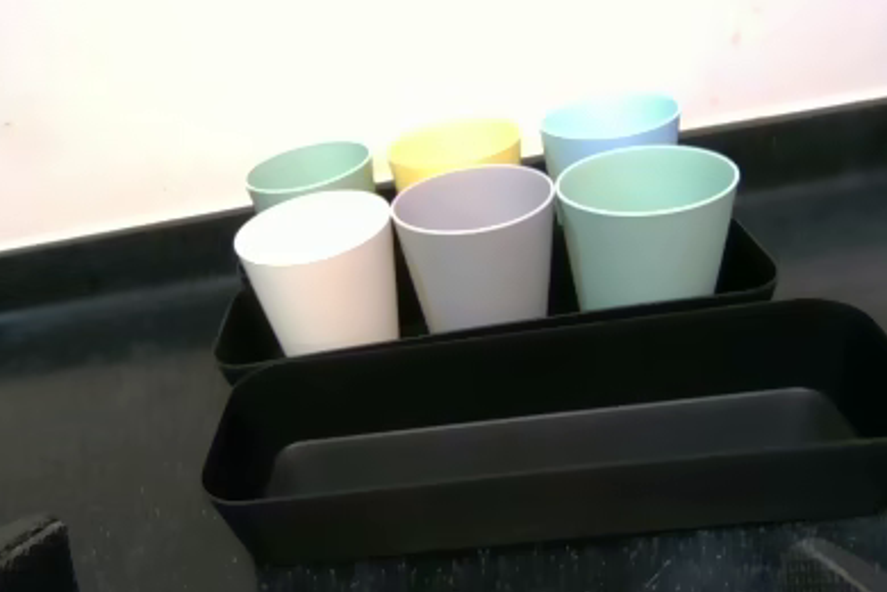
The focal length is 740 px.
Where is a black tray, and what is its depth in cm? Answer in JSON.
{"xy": [751, 413], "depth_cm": 31.0}
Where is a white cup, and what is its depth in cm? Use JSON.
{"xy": [312, 299], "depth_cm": 33.6}
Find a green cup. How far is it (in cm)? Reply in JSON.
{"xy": [321, 167], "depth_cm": 44.6}
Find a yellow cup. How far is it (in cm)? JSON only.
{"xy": [453, 144], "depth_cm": 43.6}
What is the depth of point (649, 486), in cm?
25.9
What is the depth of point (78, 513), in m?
0.338
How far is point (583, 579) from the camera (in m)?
0.259
